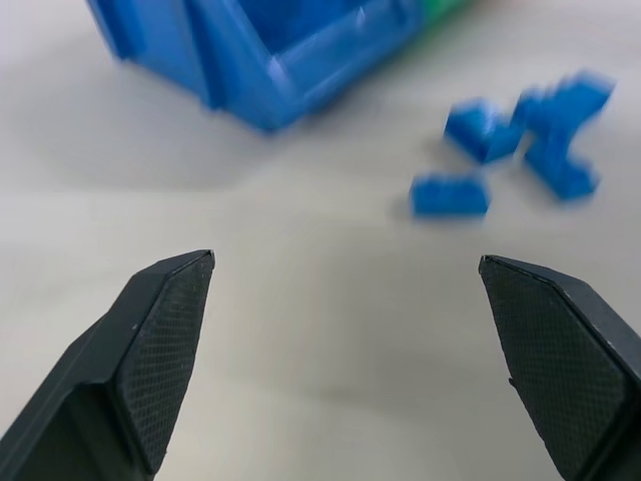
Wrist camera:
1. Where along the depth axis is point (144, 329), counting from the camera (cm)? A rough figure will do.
6 cm
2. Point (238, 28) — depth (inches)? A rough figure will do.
6 in
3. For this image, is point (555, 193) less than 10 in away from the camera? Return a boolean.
true
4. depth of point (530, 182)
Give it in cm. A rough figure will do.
18 cm
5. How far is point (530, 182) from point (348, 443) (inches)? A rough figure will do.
6 in
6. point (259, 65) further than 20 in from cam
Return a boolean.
false
